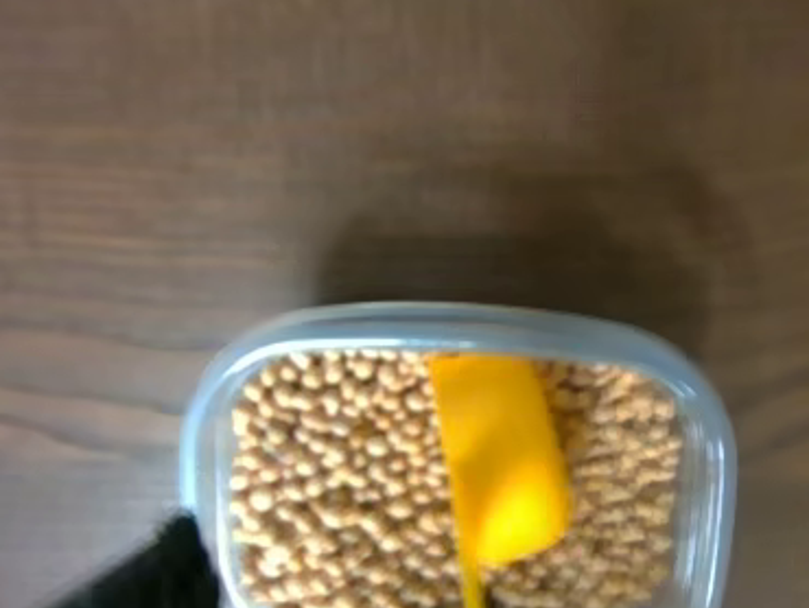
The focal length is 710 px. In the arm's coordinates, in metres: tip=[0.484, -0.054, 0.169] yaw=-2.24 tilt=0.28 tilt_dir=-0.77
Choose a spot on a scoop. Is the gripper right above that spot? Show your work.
Scoop: pixel (508, 482)
Going straight down, the gripper lands at: (496, 373)
Error right in the picture ≈ 0.003 m
Error up in the picture ≈ -0.028 m
Picture right, in the arm's axes = (cos(yaw), sin(yaw)) = (cos(-2.24), sin(-2.24)) = (-0.620, -0.784)
Picture up, in the arm's axes = (-sin(yaw), cos(yaw)) = (0.784, -0.620)
Move = error right × picture right + error up × picture up = 0.003 × (-0.620, -0.784) + (-0.028) × (0.784, -0.620) = (-0.024, 0.015) m
Goal = tip + move = (0.484, -0.054) + (-0.024, 0.015) = (0.460, -0.039) m
Distance to move = √((-0.024)² + 0.015²) = 0.028 m
Lined up (within 0.02 m)? 0.028 ≥ 0.02, so no
